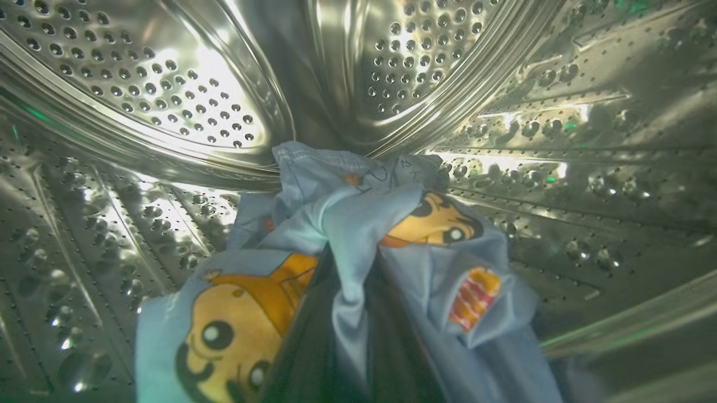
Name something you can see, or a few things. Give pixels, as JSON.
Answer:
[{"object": "light-blue clothes", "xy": [359, 223]}]

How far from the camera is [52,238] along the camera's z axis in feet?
0.564
